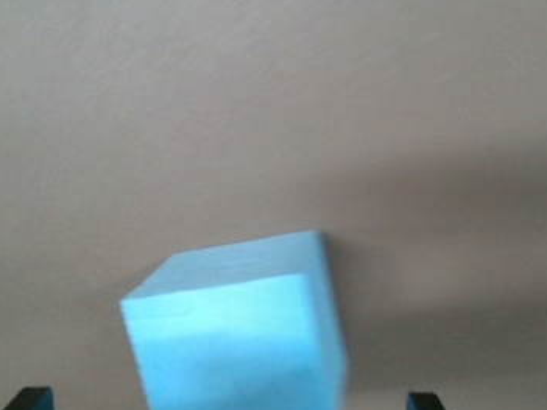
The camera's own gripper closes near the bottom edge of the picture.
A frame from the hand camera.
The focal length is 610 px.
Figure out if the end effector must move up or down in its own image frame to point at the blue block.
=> up
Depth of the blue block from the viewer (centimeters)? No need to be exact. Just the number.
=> 19
